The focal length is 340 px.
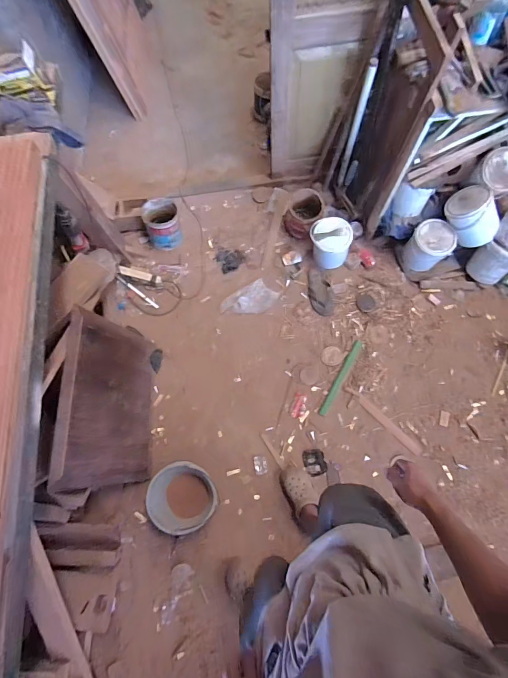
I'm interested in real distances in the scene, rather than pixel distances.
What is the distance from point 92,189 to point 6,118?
0.508 m

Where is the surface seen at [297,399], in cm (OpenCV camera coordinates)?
(20.3, 28.3, 157.7)

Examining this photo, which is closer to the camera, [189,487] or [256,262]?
[189,487]

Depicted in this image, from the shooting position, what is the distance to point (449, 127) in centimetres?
135.6

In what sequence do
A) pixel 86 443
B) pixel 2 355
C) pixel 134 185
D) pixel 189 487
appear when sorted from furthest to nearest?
pixel 134 185
pixel 189 487
pixel 86 443
pixel 2 355

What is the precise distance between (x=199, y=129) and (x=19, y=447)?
92.46 inches

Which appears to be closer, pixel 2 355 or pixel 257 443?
pixel 2 355

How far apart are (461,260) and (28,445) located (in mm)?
1953

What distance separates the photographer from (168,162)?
240.2cm

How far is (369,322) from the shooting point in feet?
5.578

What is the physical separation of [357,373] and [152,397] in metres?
0.968

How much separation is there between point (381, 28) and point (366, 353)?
129.0 centimetres

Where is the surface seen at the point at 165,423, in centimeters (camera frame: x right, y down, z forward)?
(-41.2, 39.5, 158.2)

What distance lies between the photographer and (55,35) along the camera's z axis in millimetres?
1970

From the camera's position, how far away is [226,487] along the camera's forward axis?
1486mm

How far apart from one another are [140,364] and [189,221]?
0.884 meters

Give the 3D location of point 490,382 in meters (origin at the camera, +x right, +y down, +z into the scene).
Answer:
(1.118, 0.206, 1.606)

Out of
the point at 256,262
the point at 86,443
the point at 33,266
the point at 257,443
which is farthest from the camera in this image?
the point at 256,262

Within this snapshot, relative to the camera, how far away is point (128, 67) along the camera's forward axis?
7.344ft

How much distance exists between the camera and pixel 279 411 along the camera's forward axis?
1.561 meters

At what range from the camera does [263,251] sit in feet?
6.040

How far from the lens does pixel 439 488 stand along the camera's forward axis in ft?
4.754

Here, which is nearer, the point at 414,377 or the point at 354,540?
the point at 354,540
